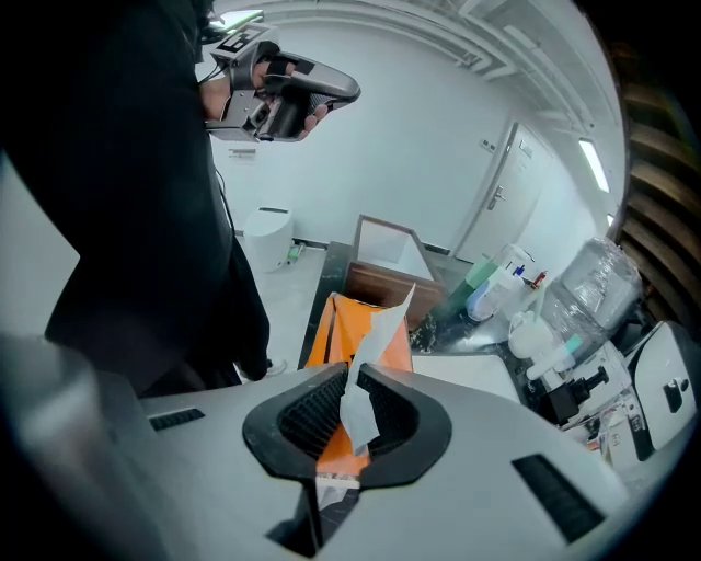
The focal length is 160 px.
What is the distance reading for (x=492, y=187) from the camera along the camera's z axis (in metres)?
1.435

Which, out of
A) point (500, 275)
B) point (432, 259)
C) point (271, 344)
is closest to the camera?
point (500, 275)

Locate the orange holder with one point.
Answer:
(329, 339)

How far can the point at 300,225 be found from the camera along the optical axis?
186.2 cm

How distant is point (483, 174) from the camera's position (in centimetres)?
138.6

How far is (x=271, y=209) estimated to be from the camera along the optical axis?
4.897 feet

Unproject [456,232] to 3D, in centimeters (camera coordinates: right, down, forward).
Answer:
(136.0, -65.0, 188.1)

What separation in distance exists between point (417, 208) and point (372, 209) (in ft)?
1.702

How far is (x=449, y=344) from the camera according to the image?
258 millimetres

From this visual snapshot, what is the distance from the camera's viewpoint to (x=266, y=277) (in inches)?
57.76

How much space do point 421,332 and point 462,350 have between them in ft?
0.306

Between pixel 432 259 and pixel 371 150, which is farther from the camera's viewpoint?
pixel 432 259

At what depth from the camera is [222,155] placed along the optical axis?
1.255 m

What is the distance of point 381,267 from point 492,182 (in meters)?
2.333

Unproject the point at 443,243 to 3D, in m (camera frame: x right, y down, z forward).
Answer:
(1.218, -0.520, 1.993)

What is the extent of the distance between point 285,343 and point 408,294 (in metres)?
1.074

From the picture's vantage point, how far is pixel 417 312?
0.735ft

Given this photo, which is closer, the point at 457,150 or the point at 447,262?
the point at 457,150
